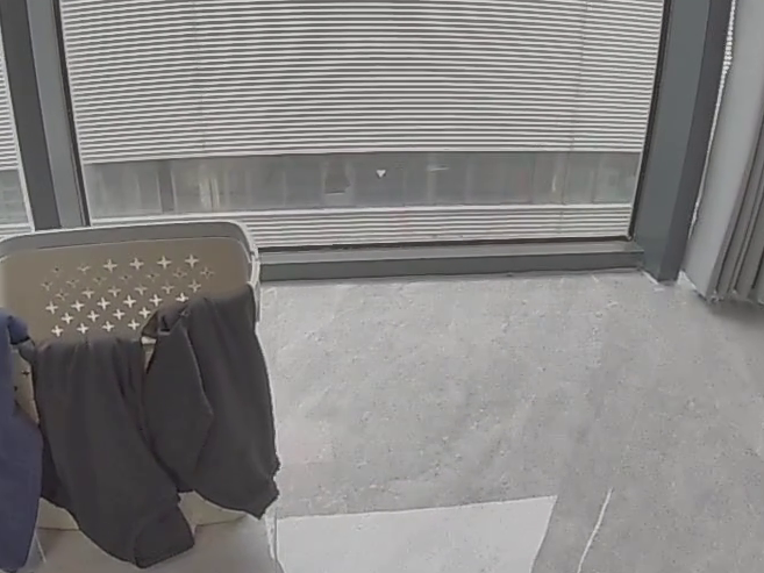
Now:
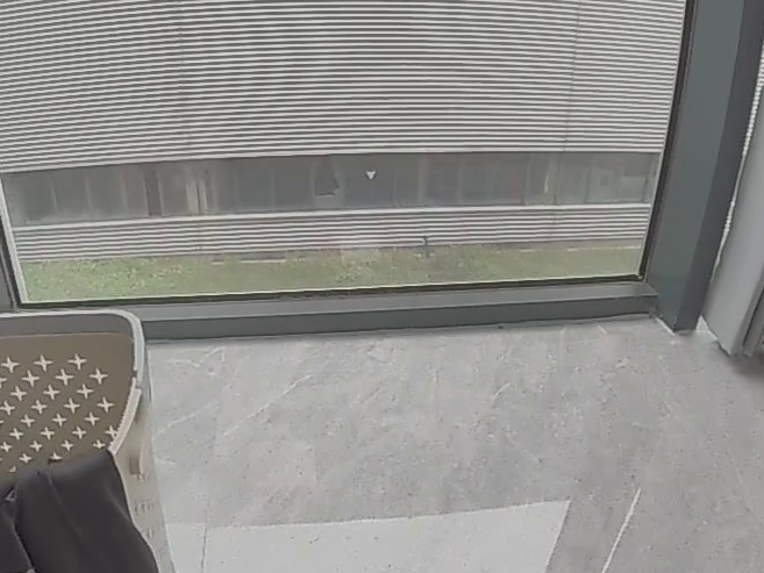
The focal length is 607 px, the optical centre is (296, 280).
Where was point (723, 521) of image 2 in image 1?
[695, 415]
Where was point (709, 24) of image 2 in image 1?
[683, 20]
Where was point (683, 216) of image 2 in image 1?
[662, 184]
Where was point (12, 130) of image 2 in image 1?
[97, 102]
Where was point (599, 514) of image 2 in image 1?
[592, 406]
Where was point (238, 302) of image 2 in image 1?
[286, 253]
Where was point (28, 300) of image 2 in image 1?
hidden
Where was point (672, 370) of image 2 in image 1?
[656, 310]
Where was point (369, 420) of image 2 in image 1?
[402, 340]
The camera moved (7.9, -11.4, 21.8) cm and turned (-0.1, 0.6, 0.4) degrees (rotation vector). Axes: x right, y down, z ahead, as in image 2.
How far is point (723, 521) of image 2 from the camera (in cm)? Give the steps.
Same point in image 1: (695, 415)
Lens distortion: too large to triangulate
Depth by eye ≈ 72.5 cm
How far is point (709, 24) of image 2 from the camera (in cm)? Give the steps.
Same point in image 1: (683, 20)
Lens distortion: too large to triangulate
Depth by eye ≈ 97.3 cm
